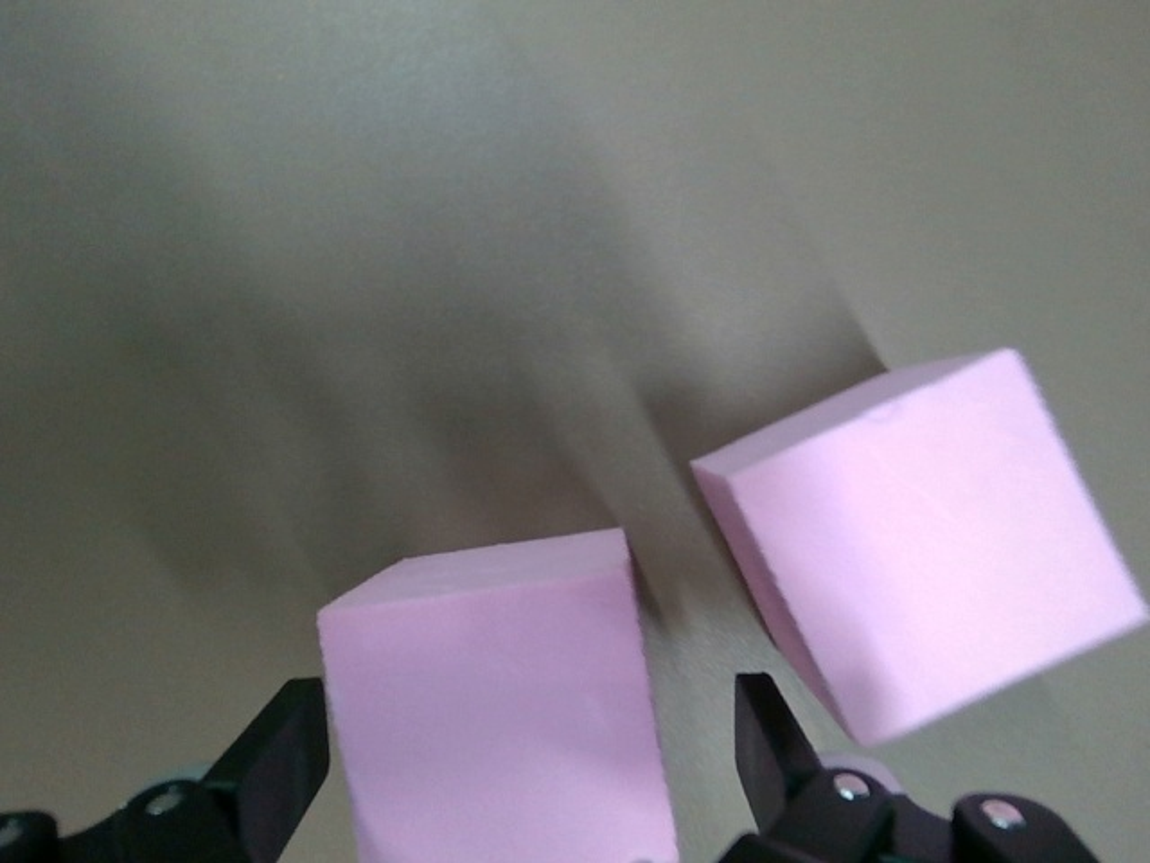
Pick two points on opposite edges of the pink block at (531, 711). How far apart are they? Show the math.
Real span ≈ 6.3 cm
Edge pixels: (338, 743), (649, 693)
Span in pixels = sqrt((649 - 338)^2 + (743 - 693)^2) = 315 px
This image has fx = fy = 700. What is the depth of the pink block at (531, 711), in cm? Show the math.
Distance = focal length * real span / span in pixels = 700 * 6.3 / 315 = 14.0 cm
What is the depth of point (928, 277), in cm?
19.1
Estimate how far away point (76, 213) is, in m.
0.197
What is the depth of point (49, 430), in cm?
19.7
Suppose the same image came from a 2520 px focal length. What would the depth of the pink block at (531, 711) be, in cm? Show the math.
Distance = focal length * real span / span in pixels = 2520 * 6.3 / 315 = 50.4 cm
